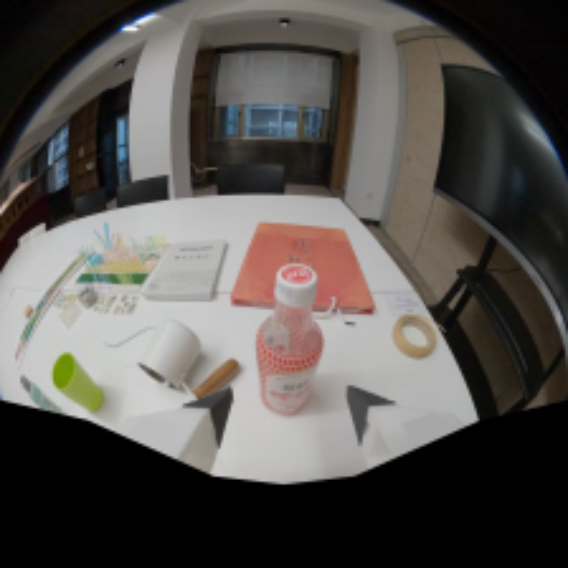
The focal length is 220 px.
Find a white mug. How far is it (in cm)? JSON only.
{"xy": [171, 348], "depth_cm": 26.8}
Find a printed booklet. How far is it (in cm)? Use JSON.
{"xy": [186, 270], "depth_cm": 49.9}
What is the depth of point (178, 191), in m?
2.415
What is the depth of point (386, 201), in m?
2.395
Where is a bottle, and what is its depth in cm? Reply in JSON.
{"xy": [287, 346], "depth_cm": 17.5}
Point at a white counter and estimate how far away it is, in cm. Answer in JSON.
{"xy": [381, 343], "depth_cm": 38.2}
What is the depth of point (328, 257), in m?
0.570
